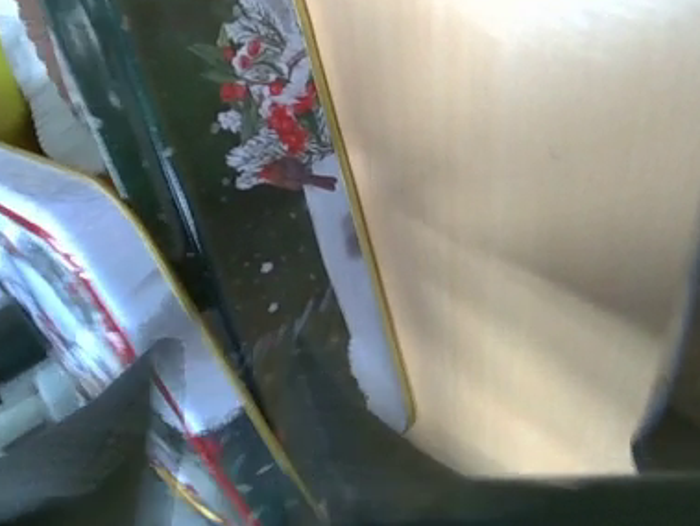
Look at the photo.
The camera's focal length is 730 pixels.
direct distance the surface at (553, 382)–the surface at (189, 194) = 8.6 centimeters
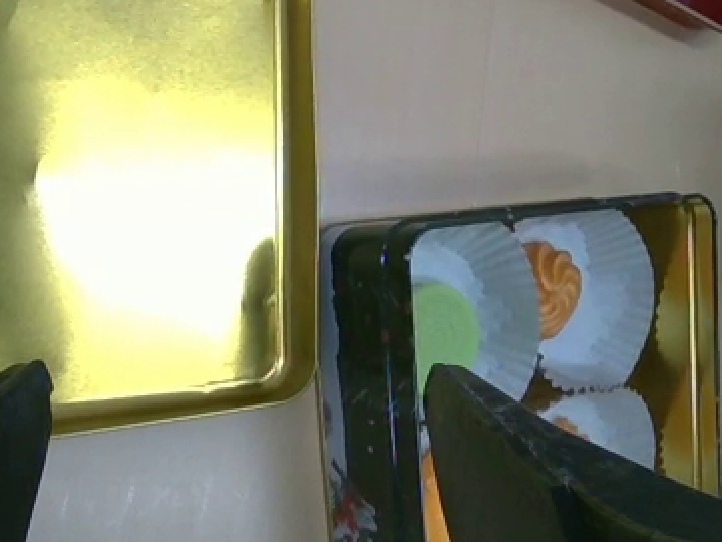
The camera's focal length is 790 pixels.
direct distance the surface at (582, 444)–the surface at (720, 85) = 39.1 centimeters
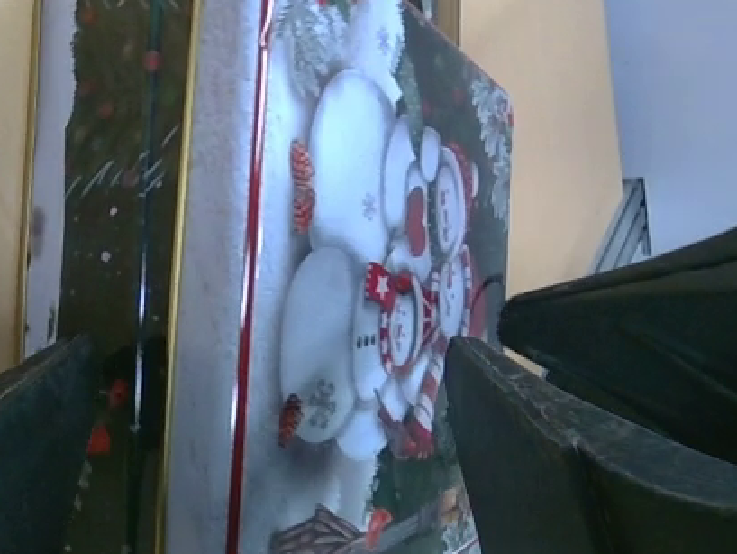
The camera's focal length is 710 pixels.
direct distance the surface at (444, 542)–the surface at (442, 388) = 5.0 centimeters
